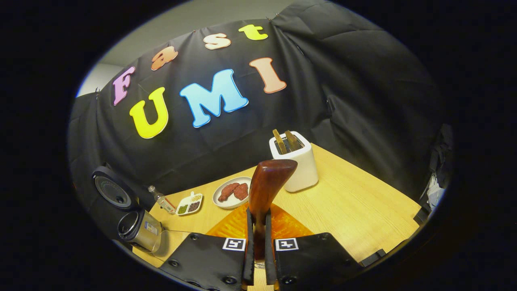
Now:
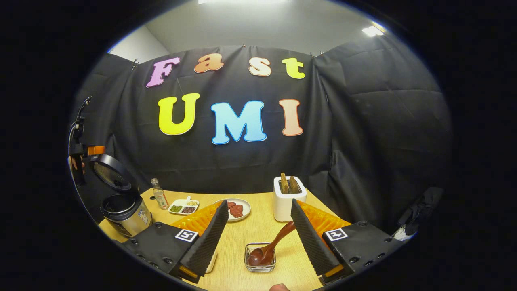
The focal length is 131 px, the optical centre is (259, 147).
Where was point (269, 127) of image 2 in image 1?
[248, 90]
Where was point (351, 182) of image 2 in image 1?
[359, 127]
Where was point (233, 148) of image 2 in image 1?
[218, 125]
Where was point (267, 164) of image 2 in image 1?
[260, 129]
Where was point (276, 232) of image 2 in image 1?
[292, 206]
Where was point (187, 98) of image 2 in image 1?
[153, 95]
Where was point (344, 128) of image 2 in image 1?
[330, 71]
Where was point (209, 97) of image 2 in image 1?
[175, 86]
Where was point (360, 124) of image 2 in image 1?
[344, 63]
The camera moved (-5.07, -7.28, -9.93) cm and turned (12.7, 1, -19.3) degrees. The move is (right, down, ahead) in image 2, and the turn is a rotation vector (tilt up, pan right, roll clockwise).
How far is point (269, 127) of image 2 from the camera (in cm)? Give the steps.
In image 1: (248, 90)
Lens distortion: too large to triangulate
Estimated depth ≈ 92.8 cm
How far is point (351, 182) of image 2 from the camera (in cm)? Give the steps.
In image 1: (359, 127)
Lens distortion: too large to triangulate
Estimated depth ≈ 70.7 cm
